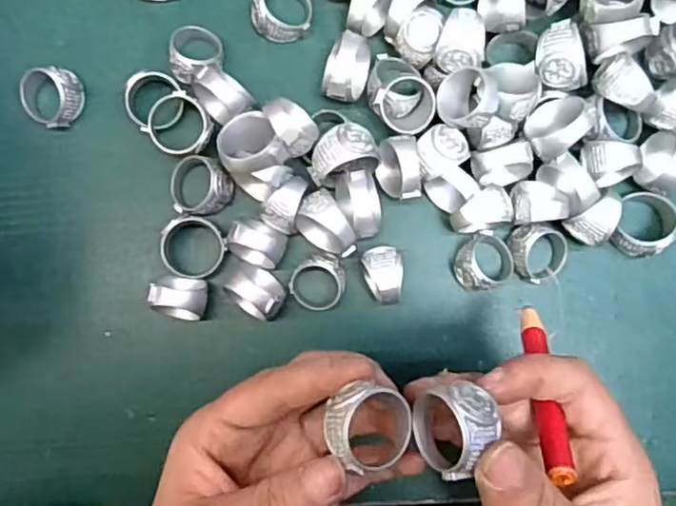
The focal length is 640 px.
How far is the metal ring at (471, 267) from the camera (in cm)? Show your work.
Edge pixels: (452, 263), (514, 263)
True size across the line of sight ≈ 2.7 cm
Size in the image = 514 - 452 = 62 px
Distance from the camera = focal length * true size / size in the image = 640 * 2.7 / 62 = 27.9 cm
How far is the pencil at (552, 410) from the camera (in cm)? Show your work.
Edge pixels: (524, 306), (565, 487)
True size across the line of sight ≈ 6.3 cm
Size in the image = sqrt((565 - 524)^2 + (487 - 306)^2) = 186 px
Distance from the camera = focal length * true size / size in the image = 640 * 6.3 / 186 = 21.7 cm
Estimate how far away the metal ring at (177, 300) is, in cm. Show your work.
Edge pixels: (147, 297), (208, 297)
True size across the line of sight ≈ 2.6 cm
Size in the image = 208 - 147 = 61 px
Distance from the camera = focal length * true size / size in the image = 640 * 2.6 / 61 = 27.3 cm
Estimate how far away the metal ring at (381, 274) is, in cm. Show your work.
Edge pixels: (382, 245), (382, 303)
True size across the line of sight ≈ 2.5 cm
Size in the image = 303 - 245 = 58 px
Distance from the camera = focal length * true size / size in the image = 640 * 2.5 / 58 = 27.6 cm
